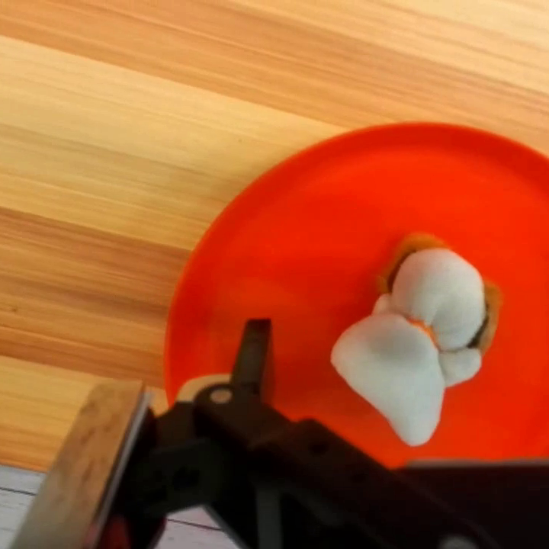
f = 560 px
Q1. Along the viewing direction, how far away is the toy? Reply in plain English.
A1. 18.9 cm or so.

